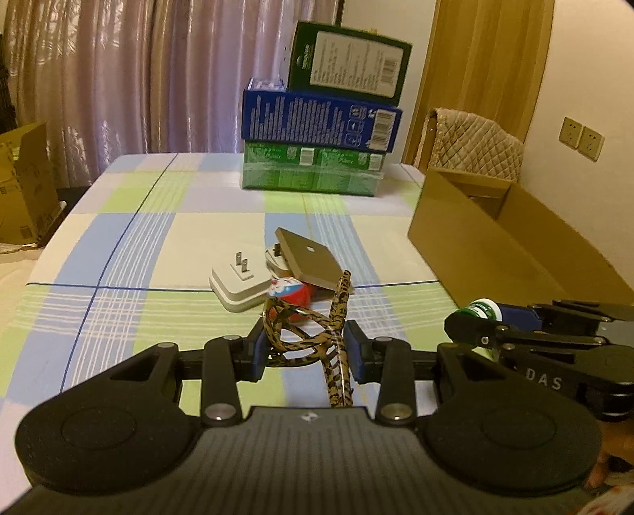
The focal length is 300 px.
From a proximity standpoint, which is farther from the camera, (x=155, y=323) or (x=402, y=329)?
(x=402, y=329)

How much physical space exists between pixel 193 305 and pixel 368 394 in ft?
0.678

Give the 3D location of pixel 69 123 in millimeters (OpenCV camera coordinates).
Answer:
(-1287, -697, 1052)

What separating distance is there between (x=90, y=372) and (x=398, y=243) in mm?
455

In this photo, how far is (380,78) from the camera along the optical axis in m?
0.443

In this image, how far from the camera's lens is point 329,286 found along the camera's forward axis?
341 mm

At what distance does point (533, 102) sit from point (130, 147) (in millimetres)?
1807

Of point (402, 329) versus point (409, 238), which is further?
point (409, 238)

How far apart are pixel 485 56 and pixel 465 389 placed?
3.083 feet

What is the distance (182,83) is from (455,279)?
140.3 cm

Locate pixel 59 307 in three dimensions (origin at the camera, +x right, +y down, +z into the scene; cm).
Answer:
(-30.5, 6.1, 25.7)

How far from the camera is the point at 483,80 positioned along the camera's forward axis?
2.198ft

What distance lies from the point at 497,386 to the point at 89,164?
182.7cm

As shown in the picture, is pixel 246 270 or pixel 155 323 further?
pixel 246 270

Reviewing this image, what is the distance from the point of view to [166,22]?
0.891 meters

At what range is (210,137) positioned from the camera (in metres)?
1.354

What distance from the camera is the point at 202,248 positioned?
1.277 feet

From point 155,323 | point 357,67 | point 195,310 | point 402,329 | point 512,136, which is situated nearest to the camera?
point 155,323

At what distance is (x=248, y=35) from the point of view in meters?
1.088

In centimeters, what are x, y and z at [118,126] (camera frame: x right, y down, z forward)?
(-100.6, -66.6, 118.1)

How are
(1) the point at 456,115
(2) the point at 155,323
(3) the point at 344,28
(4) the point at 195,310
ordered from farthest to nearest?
(1) the point at 456,115 > (3) the point at 344,28 > (4) the point at 195,310 > (2) the point at 155,323

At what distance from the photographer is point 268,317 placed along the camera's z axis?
0.456 feet

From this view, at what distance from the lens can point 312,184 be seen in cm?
55.2
